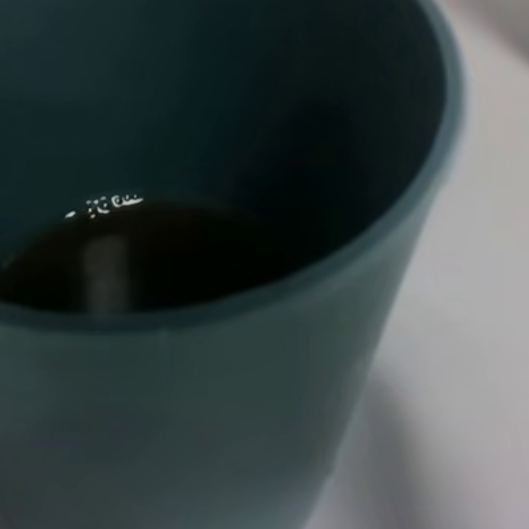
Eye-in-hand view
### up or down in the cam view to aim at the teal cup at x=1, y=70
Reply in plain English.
In the wrist camera frame, the gripper points at the teal cup at x=1, y=70 by going up.

